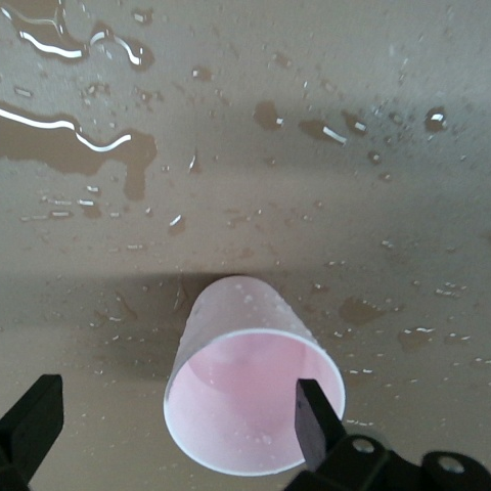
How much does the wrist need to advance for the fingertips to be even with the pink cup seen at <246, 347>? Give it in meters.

Looks like 0.078 m.

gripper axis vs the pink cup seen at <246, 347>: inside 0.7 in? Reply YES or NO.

NO

